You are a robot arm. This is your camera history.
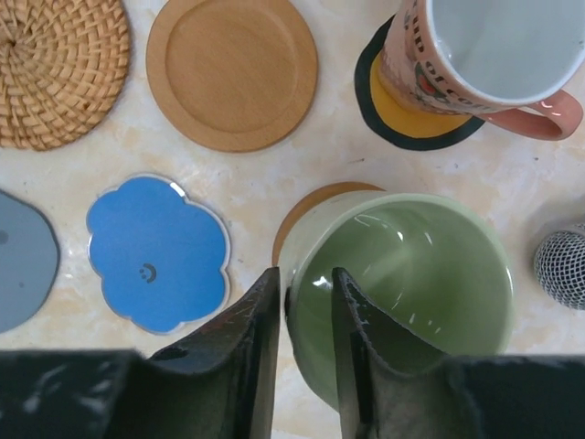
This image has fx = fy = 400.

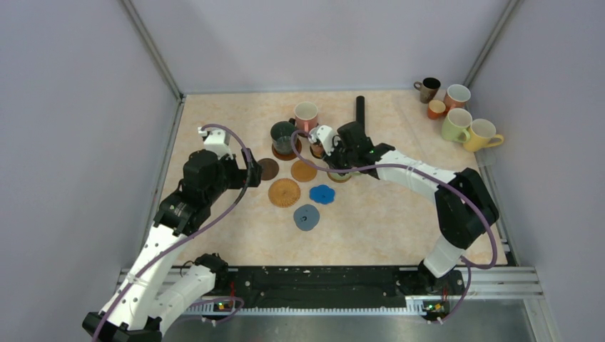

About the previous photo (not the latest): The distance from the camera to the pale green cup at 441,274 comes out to 17.7 cm.
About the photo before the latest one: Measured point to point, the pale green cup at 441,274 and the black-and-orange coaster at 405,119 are 9.8 cm apart.
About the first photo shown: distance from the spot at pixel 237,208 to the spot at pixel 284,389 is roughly 11.2 cm
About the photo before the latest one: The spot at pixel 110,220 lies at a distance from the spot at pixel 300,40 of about 14.1 cm.
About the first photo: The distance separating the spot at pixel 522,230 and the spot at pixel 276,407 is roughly 19.0 cm.
